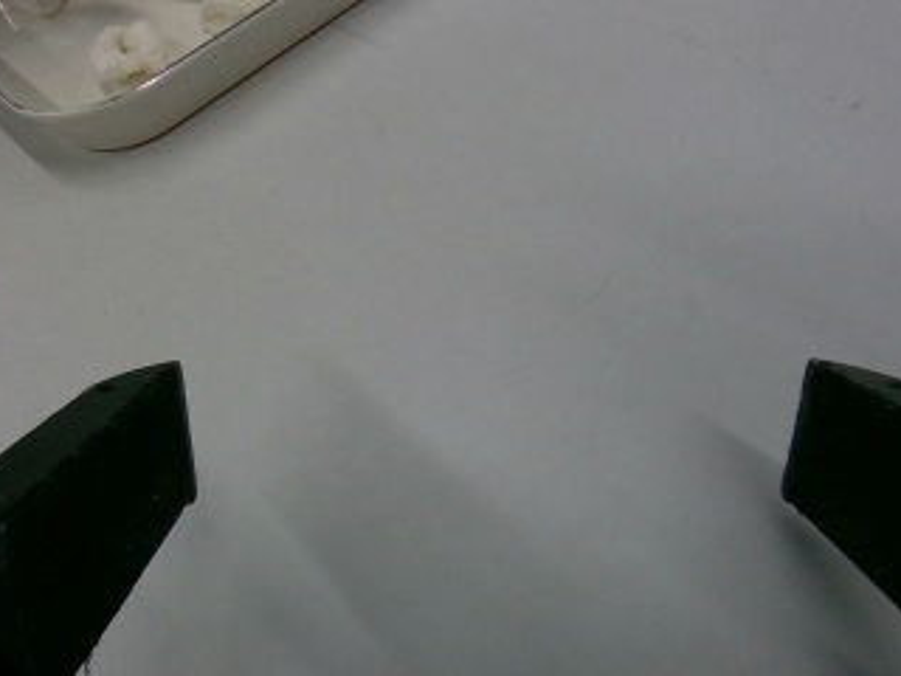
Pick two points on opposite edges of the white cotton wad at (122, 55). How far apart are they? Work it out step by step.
Real size ≈ 2.0 cm
Endpoints: (97, 67), (159, 39)
Size in pixels = sqrt((159 - 97)^2 + (67 - 39)^2) = 68 px
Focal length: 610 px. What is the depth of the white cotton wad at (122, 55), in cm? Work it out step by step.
Distance from the camera = focal length * real size / size in pixels = 610 * 2.0 / 68 = 17.9 cm
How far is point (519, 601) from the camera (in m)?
0.097
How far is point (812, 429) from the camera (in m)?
0.081
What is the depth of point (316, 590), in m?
0.102
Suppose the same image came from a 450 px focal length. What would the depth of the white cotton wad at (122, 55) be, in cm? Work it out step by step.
Distance from the camera = focal length * real size / size in pixels = 450 * 2.0 / 68 = 13.2 cm
